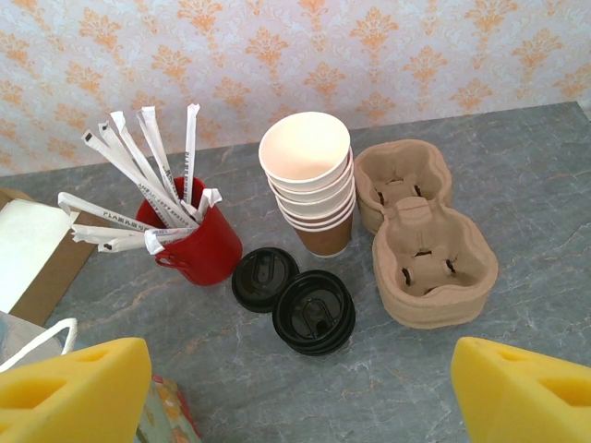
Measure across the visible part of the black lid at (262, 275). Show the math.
Real size ≈ 8.8 cm
Edges: (242, 306), (281, 249)
Apparent size = √((281 - 242)² + (306 - 249)²) = 69 px
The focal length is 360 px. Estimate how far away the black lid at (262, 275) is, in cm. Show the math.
Depth = focal length · real size / apparent size = 360 · 8.8 / 69 = 45.9 cm
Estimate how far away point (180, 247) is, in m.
0.399
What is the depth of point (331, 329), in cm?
37.4
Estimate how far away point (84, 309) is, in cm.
50.3
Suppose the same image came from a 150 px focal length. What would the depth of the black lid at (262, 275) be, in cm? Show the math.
Depth = focal length · real size / apparent size = 150 · 8.8 / 69 = 19.1 cm
